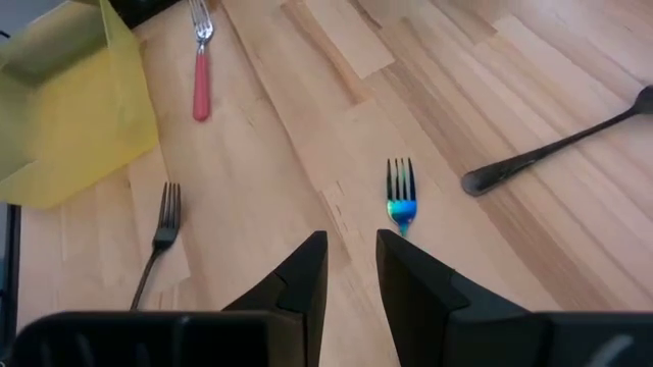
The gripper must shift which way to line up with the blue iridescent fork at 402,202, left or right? right
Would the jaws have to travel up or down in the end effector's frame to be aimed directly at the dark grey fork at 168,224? down
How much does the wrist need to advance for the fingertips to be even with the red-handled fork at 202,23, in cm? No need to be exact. 40 cm
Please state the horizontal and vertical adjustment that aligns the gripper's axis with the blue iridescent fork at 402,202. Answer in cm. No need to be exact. right by 5 cm / down by 5 cm
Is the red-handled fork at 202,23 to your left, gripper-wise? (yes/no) yes
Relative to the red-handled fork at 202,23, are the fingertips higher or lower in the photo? lower
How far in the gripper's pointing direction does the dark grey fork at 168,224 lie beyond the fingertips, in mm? 197 mm
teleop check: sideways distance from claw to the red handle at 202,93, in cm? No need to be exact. left by 16 cm
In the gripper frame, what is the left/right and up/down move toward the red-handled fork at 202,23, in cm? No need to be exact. left by 18 cm / up by 10 cm
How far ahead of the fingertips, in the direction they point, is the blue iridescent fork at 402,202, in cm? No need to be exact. 16 cm
